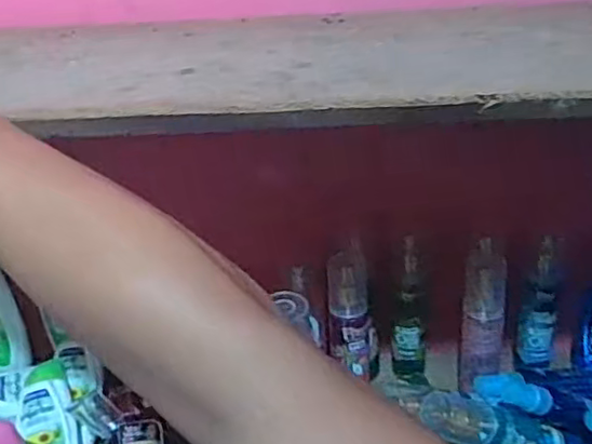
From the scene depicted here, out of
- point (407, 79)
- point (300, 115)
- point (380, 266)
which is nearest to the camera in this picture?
point (300, 115)

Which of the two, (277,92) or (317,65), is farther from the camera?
(317,65)

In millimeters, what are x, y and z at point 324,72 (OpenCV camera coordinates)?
(16, -85, 388)

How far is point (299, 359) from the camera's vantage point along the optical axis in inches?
10.51

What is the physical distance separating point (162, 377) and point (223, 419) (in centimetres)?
3.2

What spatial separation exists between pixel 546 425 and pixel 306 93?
0.363 meters

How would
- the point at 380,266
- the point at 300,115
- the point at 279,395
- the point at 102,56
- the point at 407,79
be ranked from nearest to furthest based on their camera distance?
the point at 279,395, the point at 300,115, the point at 407,79, the point at 102,56, the point at 380,266

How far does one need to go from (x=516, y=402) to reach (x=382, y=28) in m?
0.312

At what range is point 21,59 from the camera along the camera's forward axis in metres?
0.470

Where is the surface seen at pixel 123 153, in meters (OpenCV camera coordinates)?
(-0.155, -0.062, 0.619)

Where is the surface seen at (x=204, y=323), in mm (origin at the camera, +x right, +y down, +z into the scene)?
(-35, 39, 261)

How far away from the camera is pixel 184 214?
2.110 ft

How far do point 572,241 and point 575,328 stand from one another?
0.089 meters

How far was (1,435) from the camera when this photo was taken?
20.23 inches

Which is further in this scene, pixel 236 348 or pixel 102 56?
pixel 102 56

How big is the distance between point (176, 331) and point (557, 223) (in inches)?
20.43

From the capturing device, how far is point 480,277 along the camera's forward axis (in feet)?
1.907

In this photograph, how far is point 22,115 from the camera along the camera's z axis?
35.0cm

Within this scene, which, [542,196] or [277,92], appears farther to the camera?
[542,196]

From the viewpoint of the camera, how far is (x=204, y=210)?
650 millimetres

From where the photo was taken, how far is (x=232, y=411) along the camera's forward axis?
259 mm

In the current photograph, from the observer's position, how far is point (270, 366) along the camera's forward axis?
0.849ft

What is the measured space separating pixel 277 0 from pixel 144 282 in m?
0.543
